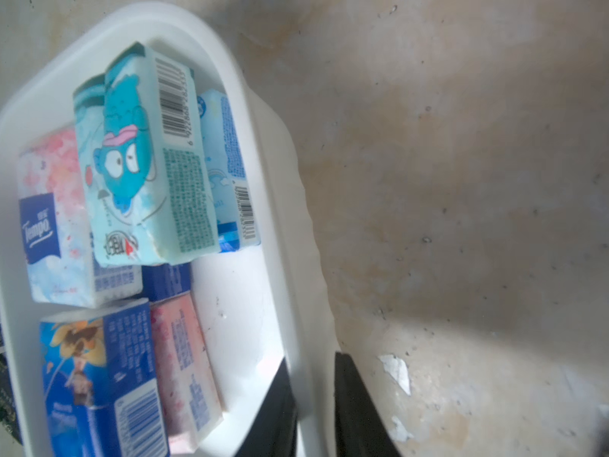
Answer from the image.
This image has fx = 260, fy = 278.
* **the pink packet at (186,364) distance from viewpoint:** 5.8 in
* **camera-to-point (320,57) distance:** 5.1 in
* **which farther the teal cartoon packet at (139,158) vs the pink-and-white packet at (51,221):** The pink-and-white packet
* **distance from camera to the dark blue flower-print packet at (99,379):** 4.4 in
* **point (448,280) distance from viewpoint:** 4.6 in
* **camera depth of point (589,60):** 3.7 in
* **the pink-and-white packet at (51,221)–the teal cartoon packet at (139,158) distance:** 3.0 in
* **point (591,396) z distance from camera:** 4.0 in
